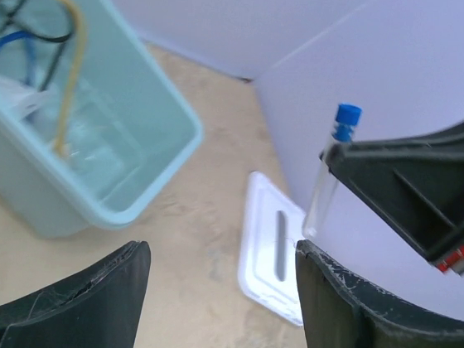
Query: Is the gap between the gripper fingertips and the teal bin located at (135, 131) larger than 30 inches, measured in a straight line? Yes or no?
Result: no
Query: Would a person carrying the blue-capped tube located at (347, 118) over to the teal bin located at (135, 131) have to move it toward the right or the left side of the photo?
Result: left
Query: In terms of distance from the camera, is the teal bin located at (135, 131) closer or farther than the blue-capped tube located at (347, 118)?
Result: farther
